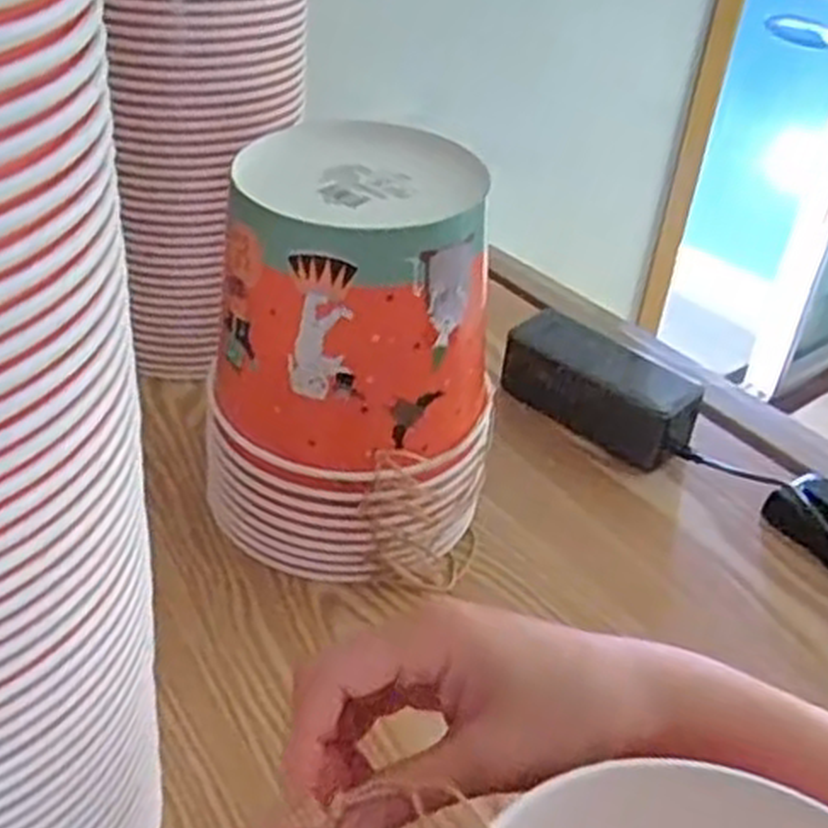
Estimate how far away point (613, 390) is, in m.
0.624
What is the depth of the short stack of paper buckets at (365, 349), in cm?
53.2
